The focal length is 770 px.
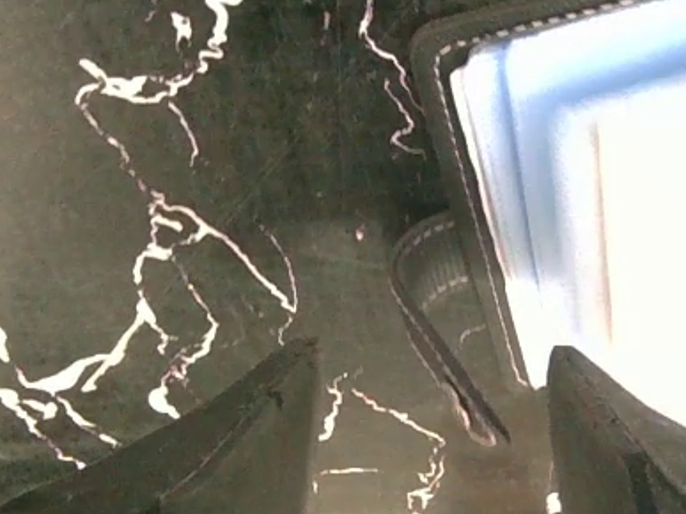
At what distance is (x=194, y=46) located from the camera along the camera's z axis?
0.132 metres

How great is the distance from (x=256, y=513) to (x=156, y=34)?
0.078 meters

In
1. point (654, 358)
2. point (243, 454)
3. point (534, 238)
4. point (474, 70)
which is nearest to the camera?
point (243, 454)

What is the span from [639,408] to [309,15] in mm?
81

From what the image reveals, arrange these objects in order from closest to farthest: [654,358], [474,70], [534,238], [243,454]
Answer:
[243,454] < [474,70] < [534,238] < [654,358]

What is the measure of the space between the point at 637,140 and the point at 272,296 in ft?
0.277

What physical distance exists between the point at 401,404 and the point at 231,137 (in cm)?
9.1

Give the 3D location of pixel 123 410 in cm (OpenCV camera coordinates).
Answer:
(-5.4, 3.9, 20.1)

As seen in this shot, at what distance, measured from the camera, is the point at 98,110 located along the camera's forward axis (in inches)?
5.54

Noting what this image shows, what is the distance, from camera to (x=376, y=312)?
0.177 meters

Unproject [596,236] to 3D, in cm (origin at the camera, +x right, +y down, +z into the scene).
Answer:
(5.1, -0.4, 14.9)

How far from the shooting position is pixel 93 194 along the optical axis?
153 millimetres

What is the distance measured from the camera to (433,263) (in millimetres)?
163

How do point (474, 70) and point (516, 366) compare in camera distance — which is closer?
point (474, 70)

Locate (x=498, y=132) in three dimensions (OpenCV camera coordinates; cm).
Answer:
(2.8, -2.2, 13.3)

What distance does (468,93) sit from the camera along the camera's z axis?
0.129 metres

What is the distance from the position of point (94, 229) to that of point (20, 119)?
1.05 inches

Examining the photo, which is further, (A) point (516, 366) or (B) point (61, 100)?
(A) point (516, 366)

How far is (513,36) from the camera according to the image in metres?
0.123

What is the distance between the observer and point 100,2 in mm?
127

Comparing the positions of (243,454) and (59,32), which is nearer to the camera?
(243,454)

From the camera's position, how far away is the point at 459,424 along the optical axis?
0.208 m

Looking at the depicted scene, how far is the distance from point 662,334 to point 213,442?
0.115 meters
